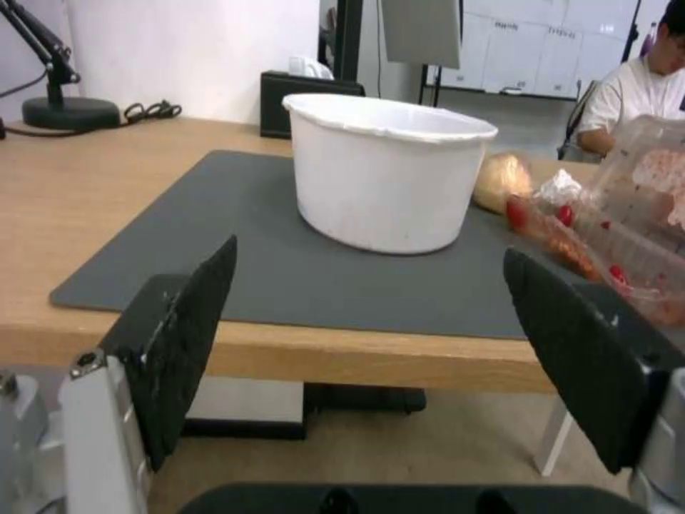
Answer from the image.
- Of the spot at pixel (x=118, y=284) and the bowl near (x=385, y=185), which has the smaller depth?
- The spot at pixel (x=118, y=284) is closest.
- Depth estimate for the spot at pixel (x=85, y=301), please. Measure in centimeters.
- Maybe 24.3 centimeters.
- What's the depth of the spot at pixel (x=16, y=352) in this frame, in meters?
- The camera is 0.231 meters from the spot at pixel (x=16, y=352).
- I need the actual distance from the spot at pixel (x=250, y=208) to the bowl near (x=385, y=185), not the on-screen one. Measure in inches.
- 6.8 inches
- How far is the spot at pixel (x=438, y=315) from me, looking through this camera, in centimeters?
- About 28.0 centimeters from the camera.
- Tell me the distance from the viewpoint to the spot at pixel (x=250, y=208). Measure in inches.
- 15.8 inches or so.
